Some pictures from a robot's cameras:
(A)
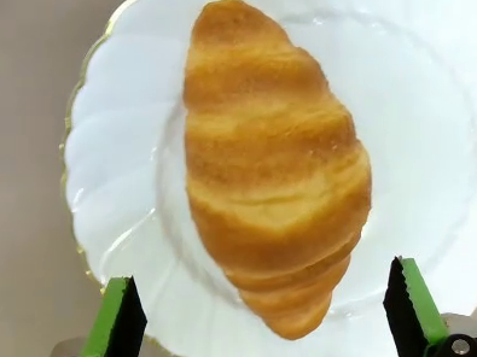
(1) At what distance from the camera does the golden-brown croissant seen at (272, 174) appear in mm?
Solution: About 139 mm.
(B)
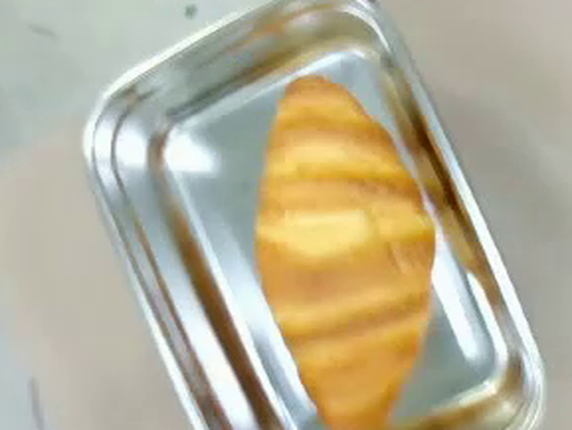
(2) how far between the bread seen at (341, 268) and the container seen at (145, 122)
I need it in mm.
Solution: About 103 mm.
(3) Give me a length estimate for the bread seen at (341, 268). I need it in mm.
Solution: About 124 mm.
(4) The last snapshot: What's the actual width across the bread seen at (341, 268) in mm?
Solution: About 67 mm.
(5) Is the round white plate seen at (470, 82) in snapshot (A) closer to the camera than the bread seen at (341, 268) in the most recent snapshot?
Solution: Yep.
